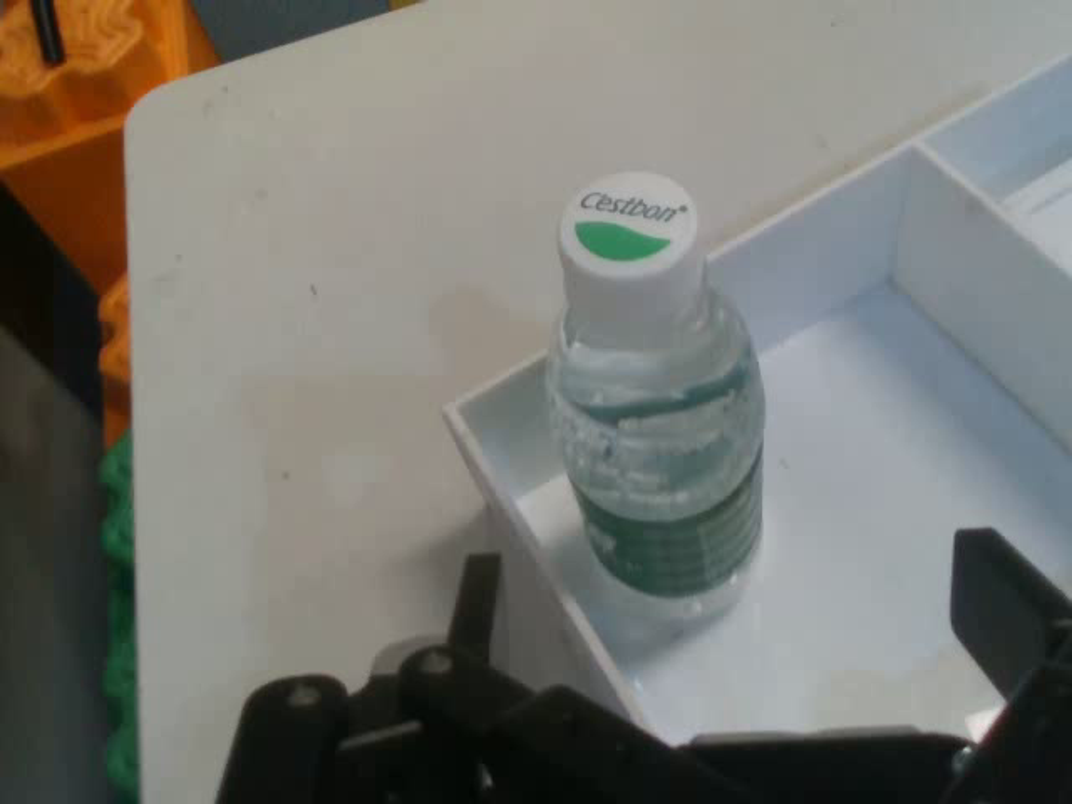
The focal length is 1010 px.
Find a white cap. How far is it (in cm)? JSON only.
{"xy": [627, 233], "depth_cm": 21.8}
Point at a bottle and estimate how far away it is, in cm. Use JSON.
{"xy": [654, 369], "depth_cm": 24.3}
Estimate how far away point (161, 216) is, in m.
0.524
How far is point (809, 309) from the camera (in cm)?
40.9
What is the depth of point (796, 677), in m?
0.344
